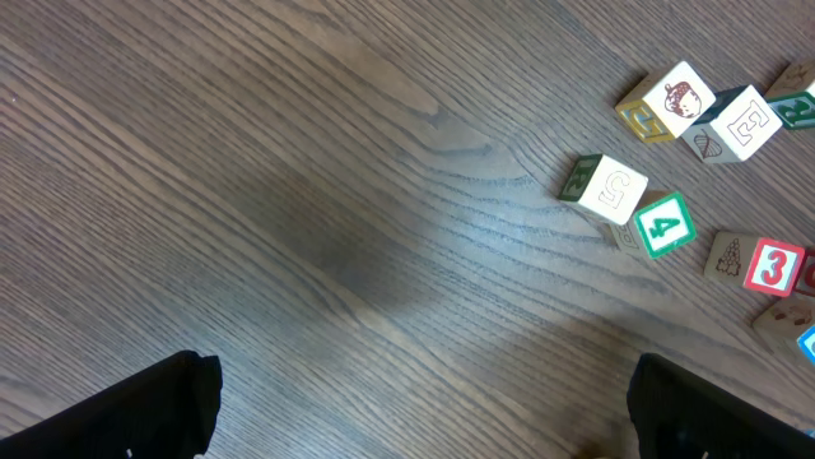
(1) Camera view: the pale picture cube at pixel (604, 189) left or right of the gripper?
Solution: right
(2) By how much should the gripper move forward to bring its tips level with the pale picture cube at pixel (604, 189)?
Solution: approx. 14.2 centimeters
